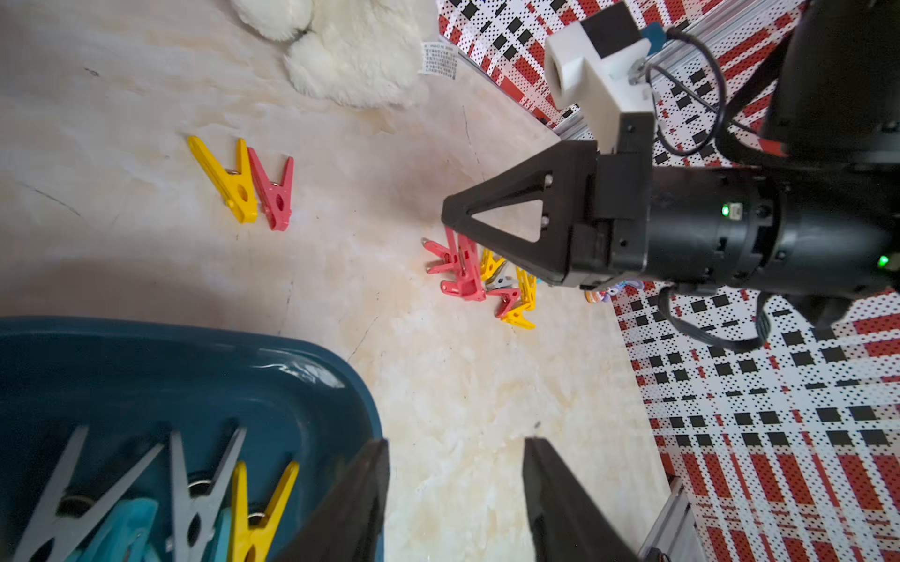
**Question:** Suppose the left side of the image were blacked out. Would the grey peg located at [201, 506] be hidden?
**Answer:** yes

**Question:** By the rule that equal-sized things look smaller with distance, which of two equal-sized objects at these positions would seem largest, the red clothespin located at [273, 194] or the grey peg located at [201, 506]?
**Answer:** the grey peg

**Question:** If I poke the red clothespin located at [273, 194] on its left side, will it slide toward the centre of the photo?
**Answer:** yes

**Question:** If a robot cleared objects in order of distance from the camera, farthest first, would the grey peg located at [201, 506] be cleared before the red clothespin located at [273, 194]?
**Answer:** no

